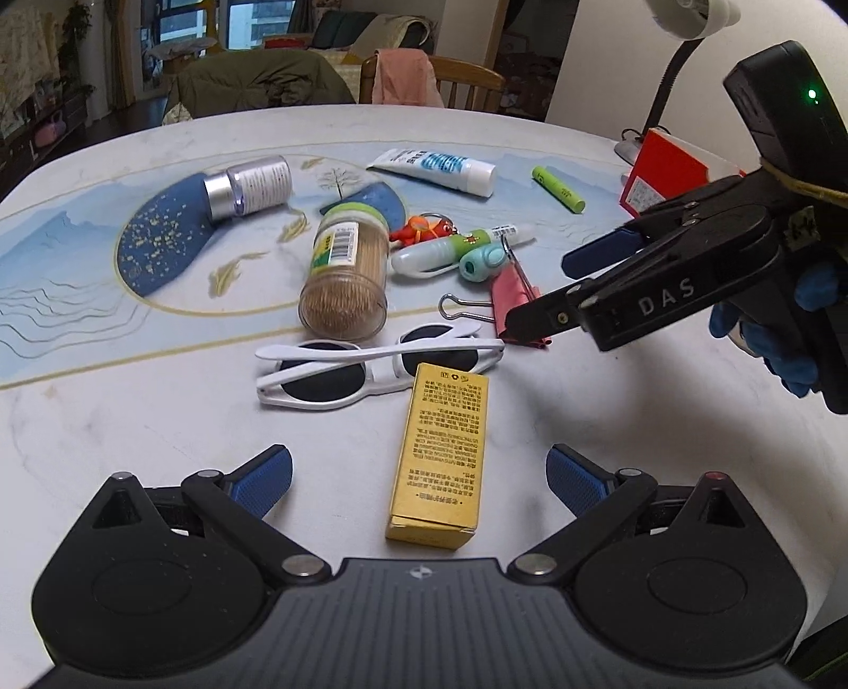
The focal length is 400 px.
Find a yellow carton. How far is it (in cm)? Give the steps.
Position in the image: (440, 467)
Edges: (401, 450), (481, 464)
Span in the image = sqrt((481 - 401)^2 + (464 - 450)^2) = 81 px
Physical span: about 3.1 cm
Depth = focal length * physical span / span in the image = 400 * 3.1 / 81 = 15.3 cm
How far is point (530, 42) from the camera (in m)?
3.638
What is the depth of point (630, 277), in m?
0.127
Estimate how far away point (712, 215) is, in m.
0.133
